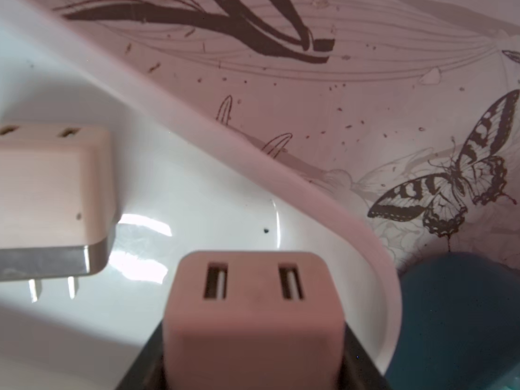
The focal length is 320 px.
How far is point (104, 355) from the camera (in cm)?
16.1
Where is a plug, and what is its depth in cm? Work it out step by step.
Pixel: (254, 324)
Opposite edges: (164, 344), (343, 344)
Apparent size = 343 - 164 = 179 px
Physical size ≈ 3.9 cm
Distance from the camera = focal length × physical size / apparent size = 320 × 3.9 / 179 = 7.0 cm
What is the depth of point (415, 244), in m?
0.18
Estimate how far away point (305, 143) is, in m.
0.14
